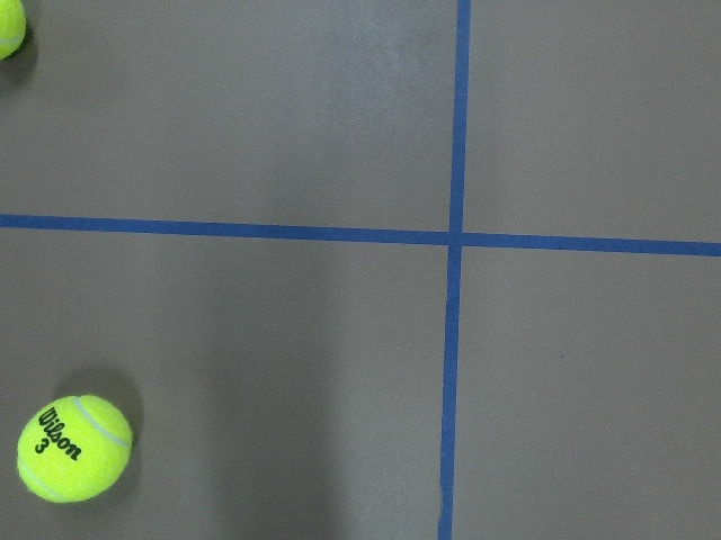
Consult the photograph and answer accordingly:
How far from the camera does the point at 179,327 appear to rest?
39.2cm

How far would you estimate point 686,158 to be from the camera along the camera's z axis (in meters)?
0.394

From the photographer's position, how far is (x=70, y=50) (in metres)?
0.406

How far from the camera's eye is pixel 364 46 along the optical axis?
1.325 ft

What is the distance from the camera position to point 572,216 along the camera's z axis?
15.48 inches

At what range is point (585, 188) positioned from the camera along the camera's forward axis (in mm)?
394

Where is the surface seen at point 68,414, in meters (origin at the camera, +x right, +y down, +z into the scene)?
(-0.190, 0.095, 0.336)

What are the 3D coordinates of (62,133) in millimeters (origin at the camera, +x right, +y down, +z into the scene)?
(-232, -105, 403)

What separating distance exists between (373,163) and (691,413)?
30.2 cm

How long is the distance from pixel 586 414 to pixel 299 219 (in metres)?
0.259

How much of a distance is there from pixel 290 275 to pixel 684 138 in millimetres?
318

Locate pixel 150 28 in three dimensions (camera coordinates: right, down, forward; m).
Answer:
(-0.165, -0.188, 0.407)

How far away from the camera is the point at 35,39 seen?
40.7cm

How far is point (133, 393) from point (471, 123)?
0.328 meters

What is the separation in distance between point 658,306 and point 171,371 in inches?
14.50

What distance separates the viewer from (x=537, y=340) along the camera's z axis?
388mm

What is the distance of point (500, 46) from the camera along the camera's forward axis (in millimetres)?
402

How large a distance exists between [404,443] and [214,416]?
143 mm
